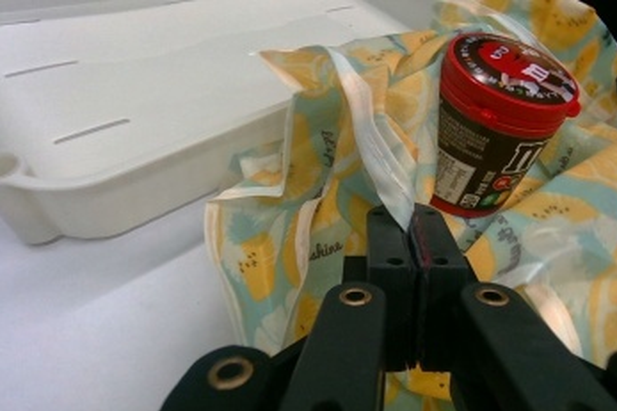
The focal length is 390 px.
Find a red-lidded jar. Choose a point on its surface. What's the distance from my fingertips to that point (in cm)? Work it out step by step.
Where the fingertips would meet: at (396, 239), depth ≈ 11.4 cm
Red-lidded jar: at (507, 89), depth ≈ 16.3 cm
Ahead = object depth - fingertip depth = 16.3 - 11.4 = 4.9 cm
Right of the fingertips ≈ 5.2 cm
Down from the fingertips ≈ -6.0 cm
Straight-line distance = √(ahead² + right² + down²) = √(4.9² + 5.2² + (-6.0)²) = 9.3 cm
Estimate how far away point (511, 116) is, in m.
0.164
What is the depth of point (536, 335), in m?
0.063
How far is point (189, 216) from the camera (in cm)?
17.8
